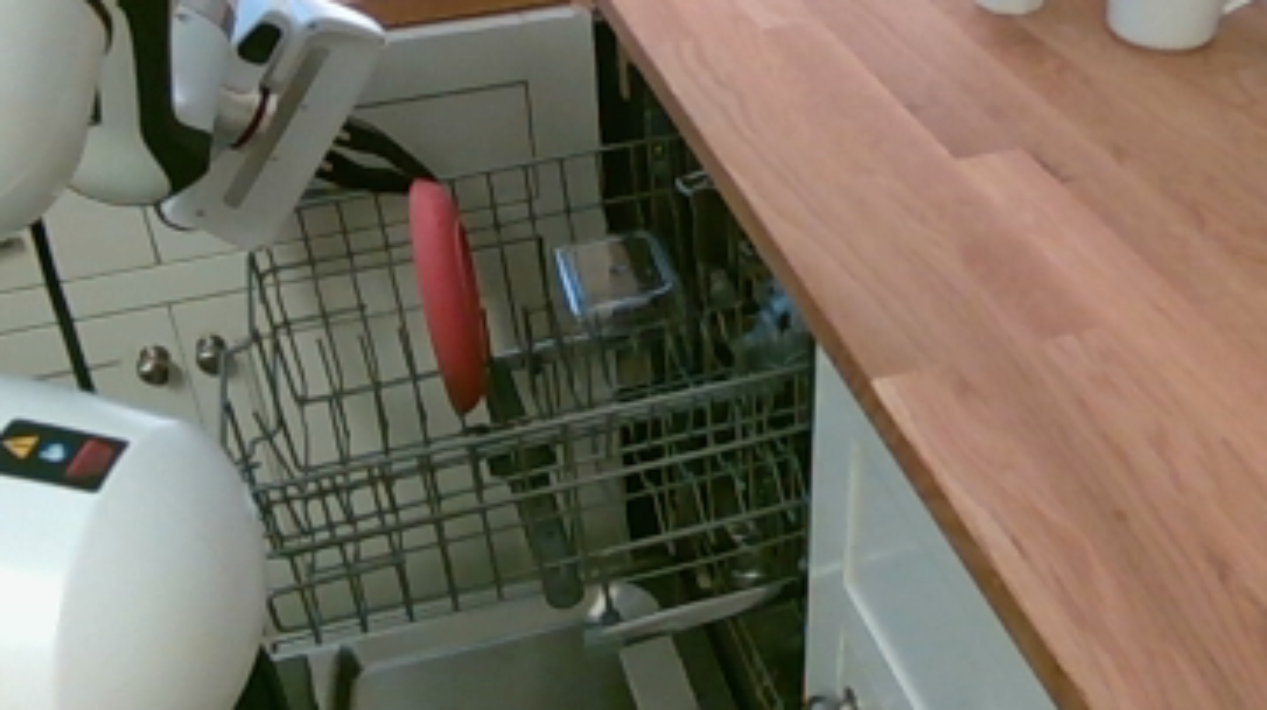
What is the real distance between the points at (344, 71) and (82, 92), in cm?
27.8
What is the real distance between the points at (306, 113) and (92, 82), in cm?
27.6
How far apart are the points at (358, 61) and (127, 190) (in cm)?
23.5
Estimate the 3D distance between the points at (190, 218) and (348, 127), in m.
0.133
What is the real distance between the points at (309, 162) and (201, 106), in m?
0.197
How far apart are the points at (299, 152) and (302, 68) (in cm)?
6.8
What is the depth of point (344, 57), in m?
1.009
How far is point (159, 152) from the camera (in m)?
0.806
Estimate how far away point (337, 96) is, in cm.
102.1
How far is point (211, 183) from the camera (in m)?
1.004
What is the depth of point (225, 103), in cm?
95.4
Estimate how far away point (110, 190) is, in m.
0.823
